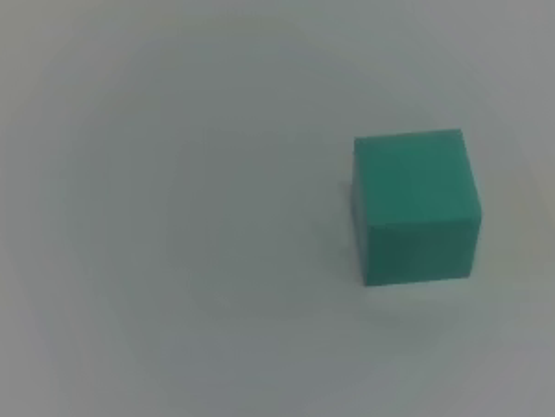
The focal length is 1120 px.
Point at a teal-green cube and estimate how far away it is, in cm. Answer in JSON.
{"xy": [415, 196], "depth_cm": 39.6}
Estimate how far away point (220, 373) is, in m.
0.40
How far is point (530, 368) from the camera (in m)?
0.40
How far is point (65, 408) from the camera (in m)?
0.40
